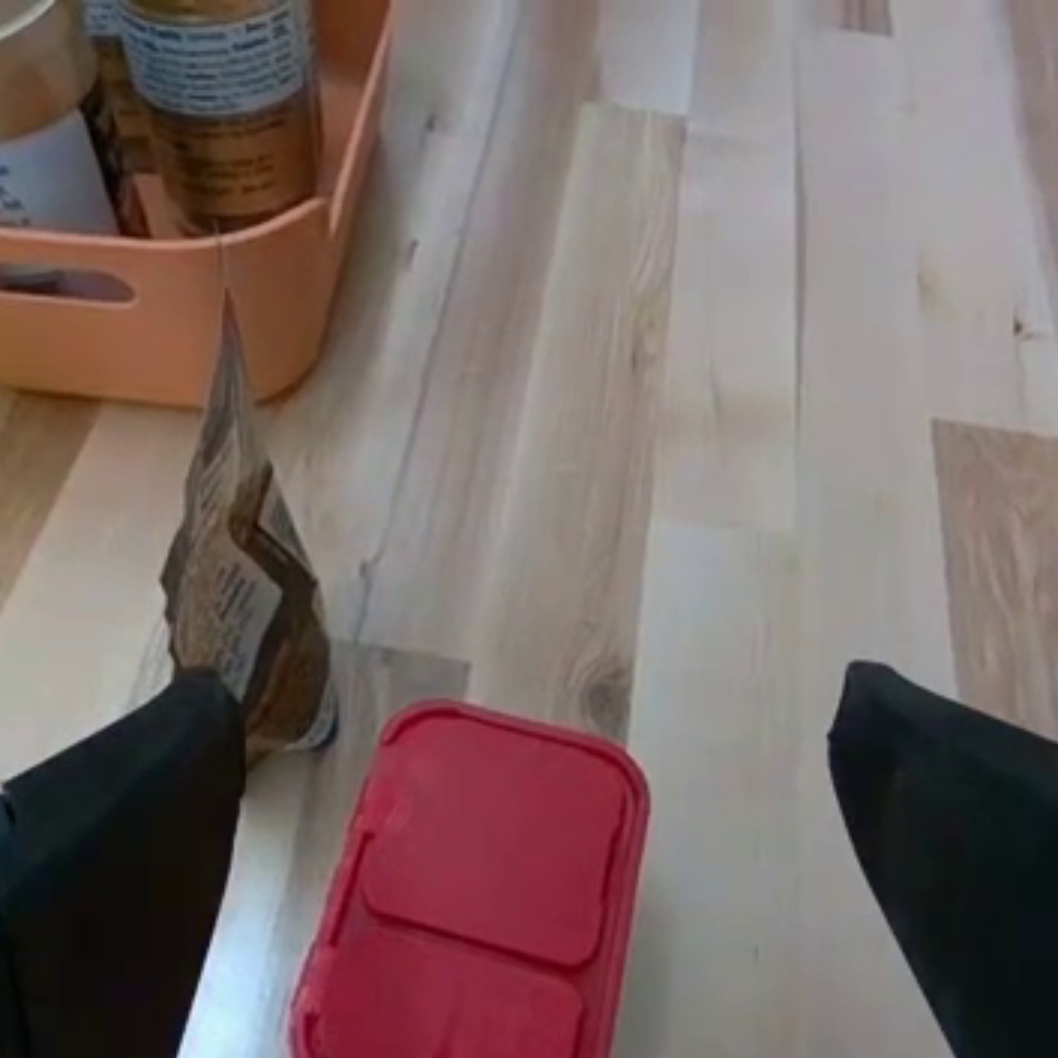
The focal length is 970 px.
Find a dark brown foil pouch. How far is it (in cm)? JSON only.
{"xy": [241, 585], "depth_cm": 20.9}
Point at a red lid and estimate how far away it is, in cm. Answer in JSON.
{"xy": [469, 930], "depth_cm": 15.2}
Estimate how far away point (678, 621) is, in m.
0.276
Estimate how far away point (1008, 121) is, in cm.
40.6
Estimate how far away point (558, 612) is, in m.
0.276
